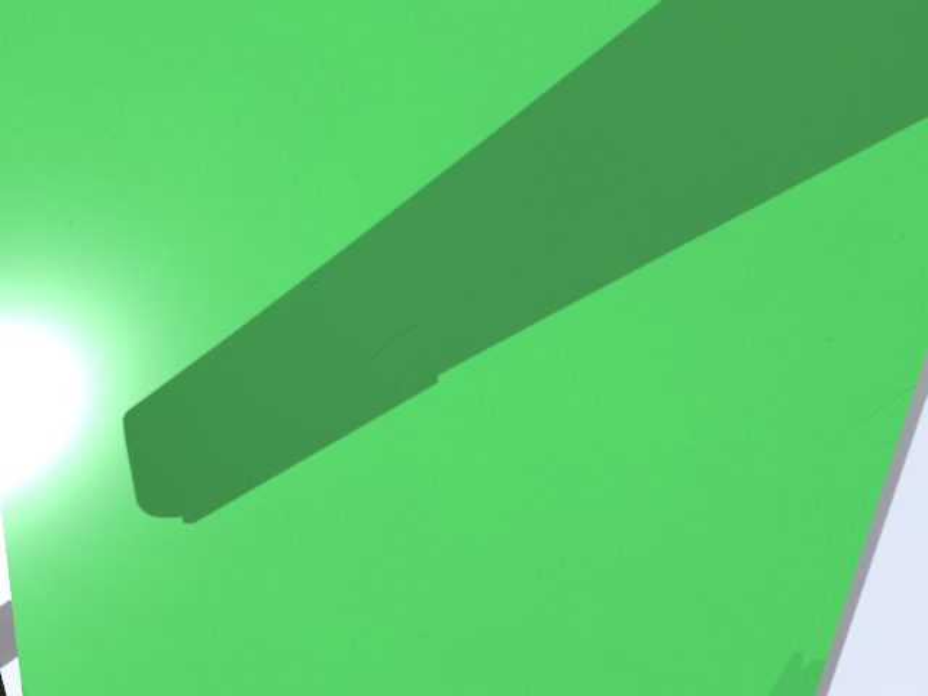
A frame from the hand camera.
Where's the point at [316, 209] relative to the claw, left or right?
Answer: Left
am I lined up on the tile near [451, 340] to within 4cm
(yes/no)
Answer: Yes
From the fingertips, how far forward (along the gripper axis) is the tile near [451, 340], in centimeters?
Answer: Around 1.7cm
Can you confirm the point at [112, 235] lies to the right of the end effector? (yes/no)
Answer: No
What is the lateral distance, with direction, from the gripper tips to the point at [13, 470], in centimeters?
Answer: 5.4cm to the left
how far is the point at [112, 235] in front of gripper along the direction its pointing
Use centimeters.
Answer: Around 1.8cm
